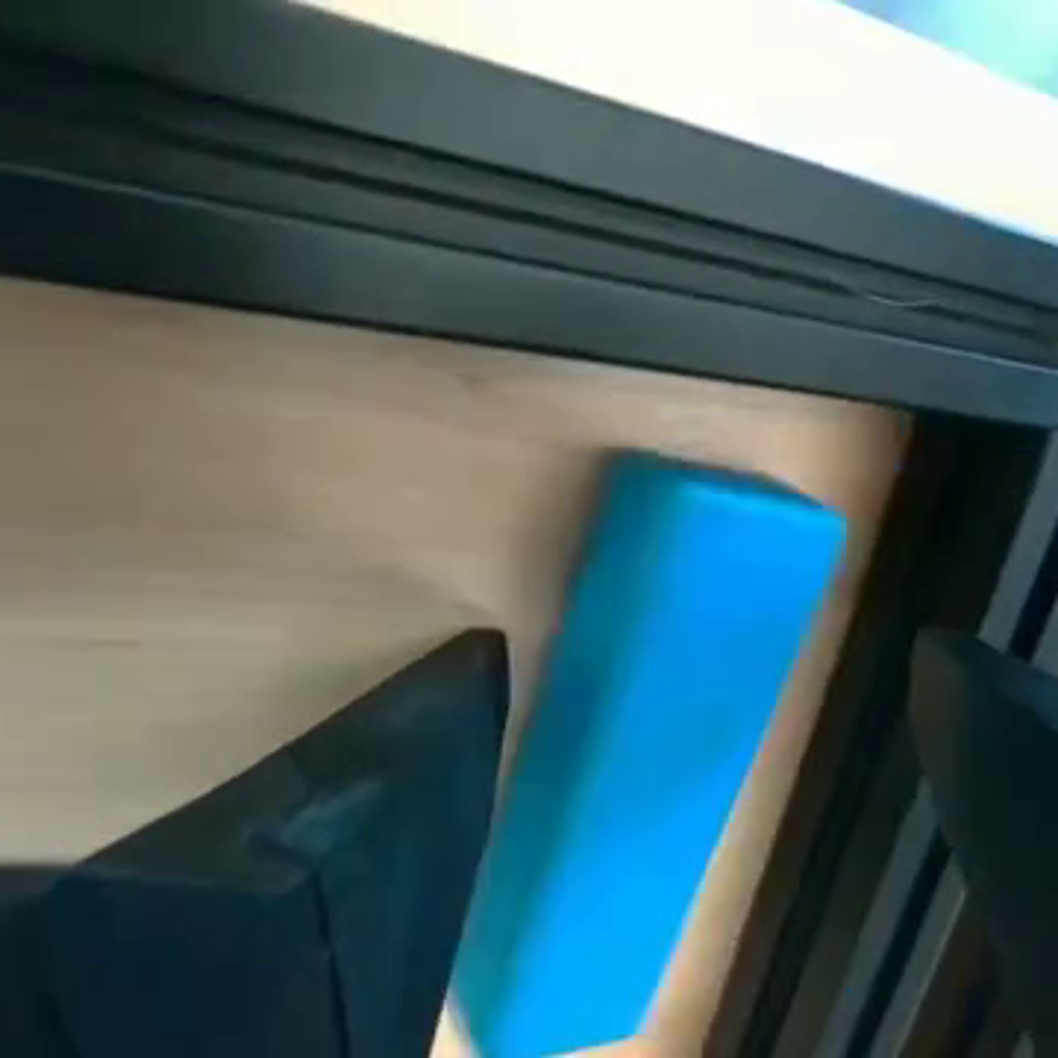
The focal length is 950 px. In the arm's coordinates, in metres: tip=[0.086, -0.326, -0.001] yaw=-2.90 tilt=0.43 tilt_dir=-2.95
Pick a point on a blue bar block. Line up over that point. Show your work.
Blue bar block: at (650, 745)
Spot straight below the gripper: (698, 682)
Offset right in the image ≈ -0.008 m
Offset up in the image ≈ -0.003 m
Image right, in the arm's axes = (cos(yaw), sin(yaw)) = (cos(-2.90), sin(-2.90)) = (-0.971, -0.239)
Image up, in the arm's axes = (-sin(yaw), cos(yaw)) = (0.239, -0.971)
Move = offset right * image right + offset up * image up = -0.008 * (-0.971, -0.239) + (-0.003) * (0.239, -0.971) = (0.007, 0.005) m
Target = tip + move = (0.086, -0.326) + (0.007, 0.005) = (0.093, -0.321) m
Length of the move = sqrt(0.007^2 + 0.005^2) = 0.009 m
Lined up to begin with (within 0.02 m)? 0.009 < 0.02, so yes
